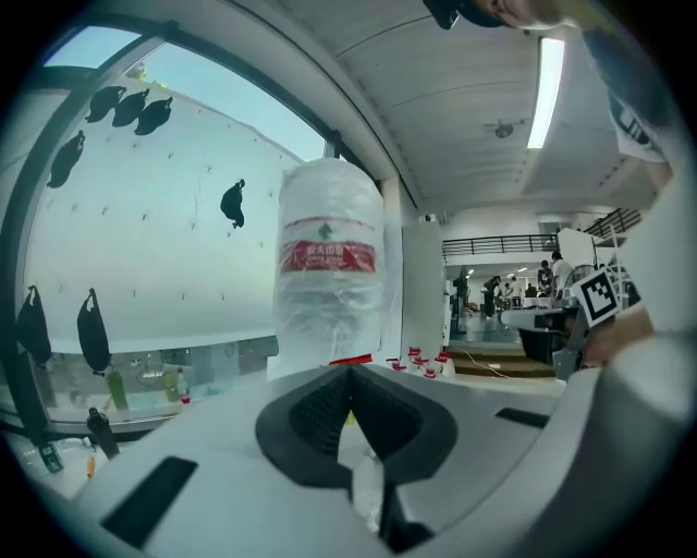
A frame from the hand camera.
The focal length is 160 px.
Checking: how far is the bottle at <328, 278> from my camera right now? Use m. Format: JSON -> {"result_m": 0.289}
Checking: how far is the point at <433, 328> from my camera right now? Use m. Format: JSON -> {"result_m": 1.536}
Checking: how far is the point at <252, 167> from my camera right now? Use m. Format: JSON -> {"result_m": 0.795}
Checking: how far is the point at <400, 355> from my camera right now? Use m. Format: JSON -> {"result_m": 1.707}
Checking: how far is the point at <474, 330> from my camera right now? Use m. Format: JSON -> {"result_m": 2.974}
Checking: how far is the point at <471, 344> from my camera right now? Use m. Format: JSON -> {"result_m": 2.143}
